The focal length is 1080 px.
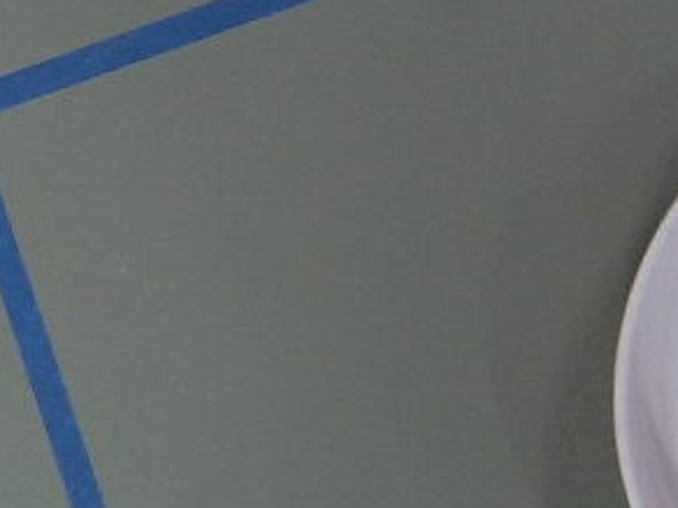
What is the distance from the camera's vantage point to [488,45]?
32.8 cm

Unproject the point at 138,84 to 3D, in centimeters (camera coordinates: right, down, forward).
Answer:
(-6.1, -5.1, 32.1)

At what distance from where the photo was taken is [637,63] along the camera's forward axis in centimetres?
33.2

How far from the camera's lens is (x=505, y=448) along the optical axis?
0.339m

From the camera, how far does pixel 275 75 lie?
324mm

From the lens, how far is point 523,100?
1.083ft

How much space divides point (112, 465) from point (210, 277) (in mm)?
66

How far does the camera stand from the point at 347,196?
0.329 m

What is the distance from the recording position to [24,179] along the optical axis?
321 mm

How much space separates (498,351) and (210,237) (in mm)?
93

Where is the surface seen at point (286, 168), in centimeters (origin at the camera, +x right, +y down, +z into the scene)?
(-1.6, -2.6, 32.6)

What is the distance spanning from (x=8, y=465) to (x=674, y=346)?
0.661 ft

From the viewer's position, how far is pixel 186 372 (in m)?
0.330

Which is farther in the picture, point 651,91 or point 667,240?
point 651,91

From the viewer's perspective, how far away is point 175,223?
32.5cm

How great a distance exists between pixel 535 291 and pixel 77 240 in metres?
0.139

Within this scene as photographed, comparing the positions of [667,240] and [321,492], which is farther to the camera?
[321,492]

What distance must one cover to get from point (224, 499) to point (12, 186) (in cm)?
11.6

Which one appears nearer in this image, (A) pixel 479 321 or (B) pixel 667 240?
(B) pixel 667 240

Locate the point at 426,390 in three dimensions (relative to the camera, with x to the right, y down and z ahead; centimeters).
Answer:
(2.6, 4.1, 33.6)

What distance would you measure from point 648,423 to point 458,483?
58 millimetres
